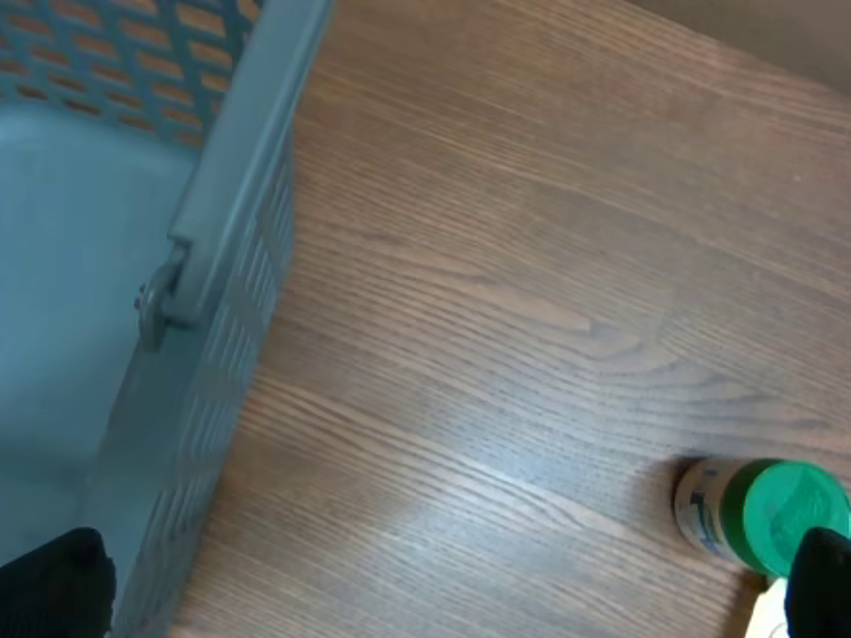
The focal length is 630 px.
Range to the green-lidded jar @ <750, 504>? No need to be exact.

29cm

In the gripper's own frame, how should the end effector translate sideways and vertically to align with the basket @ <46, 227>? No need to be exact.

25cm left; 4cm down

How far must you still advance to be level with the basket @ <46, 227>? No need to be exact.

34cm

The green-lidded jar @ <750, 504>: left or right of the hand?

Right

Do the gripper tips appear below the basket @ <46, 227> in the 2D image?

Yes

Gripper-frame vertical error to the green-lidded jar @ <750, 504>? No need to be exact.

12cm down

